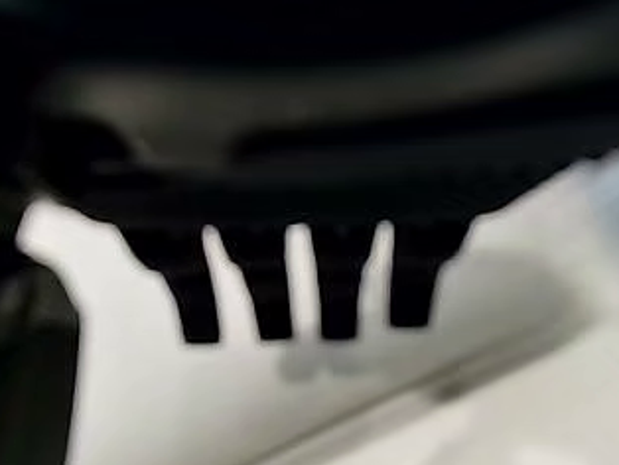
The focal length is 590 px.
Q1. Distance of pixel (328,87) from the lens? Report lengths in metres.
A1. 0.052 metres

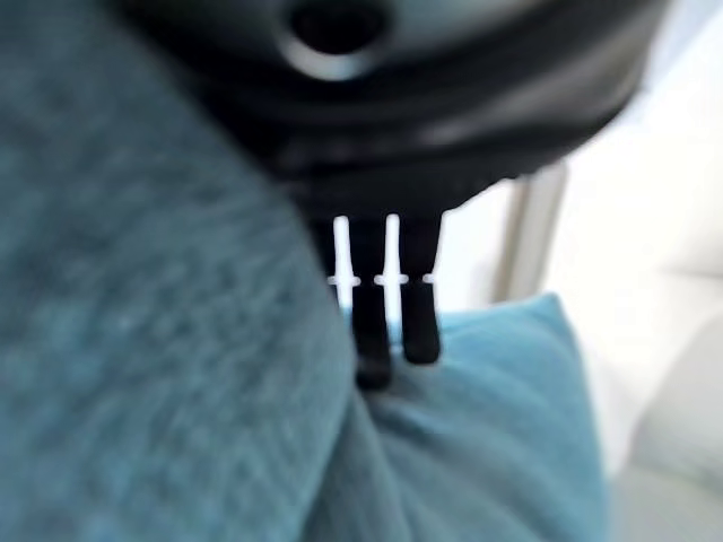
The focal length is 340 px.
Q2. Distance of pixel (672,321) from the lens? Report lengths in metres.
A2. 0.328 metres

